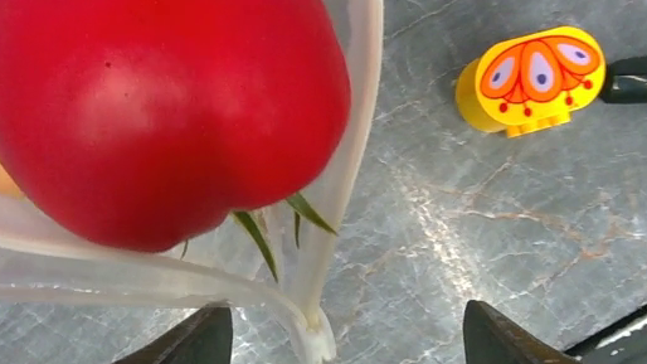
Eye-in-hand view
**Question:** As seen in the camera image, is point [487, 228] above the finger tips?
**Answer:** Yes.

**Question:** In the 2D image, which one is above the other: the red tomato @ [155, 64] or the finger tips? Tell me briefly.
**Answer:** In the 2D image, the red tomato @ [155, 64] is above the finger tips.

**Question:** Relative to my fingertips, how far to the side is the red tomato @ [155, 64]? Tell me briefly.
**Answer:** Close to 3.5 centimeters to the left.

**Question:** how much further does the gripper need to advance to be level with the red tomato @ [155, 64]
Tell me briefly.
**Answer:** 0.9 centimeters forward.

